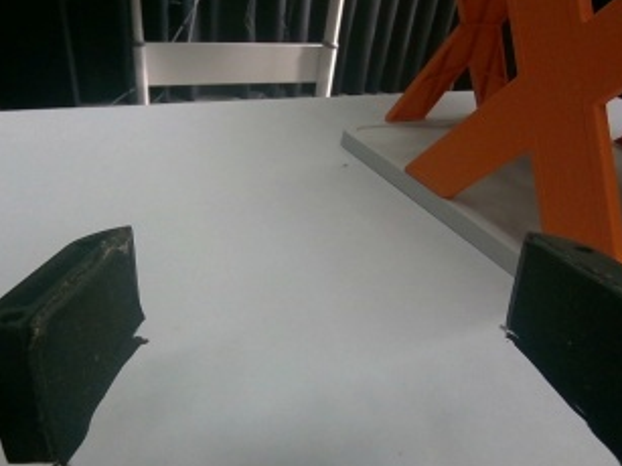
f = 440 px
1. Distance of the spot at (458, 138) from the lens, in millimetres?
241
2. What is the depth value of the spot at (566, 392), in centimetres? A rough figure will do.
9
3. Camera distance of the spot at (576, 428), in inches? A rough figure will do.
6
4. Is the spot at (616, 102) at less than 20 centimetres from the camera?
no
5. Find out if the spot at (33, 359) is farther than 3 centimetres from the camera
yes
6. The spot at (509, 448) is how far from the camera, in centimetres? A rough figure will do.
14
